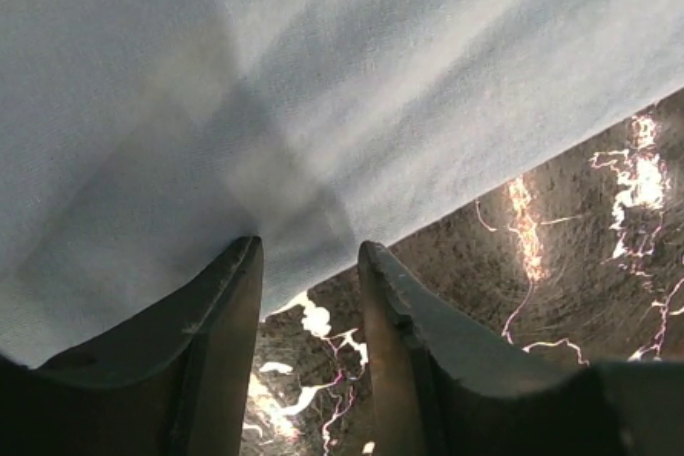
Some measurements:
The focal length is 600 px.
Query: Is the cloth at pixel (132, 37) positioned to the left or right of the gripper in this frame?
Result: Left
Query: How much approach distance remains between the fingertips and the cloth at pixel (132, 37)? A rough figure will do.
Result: Approximately 0.01 metres
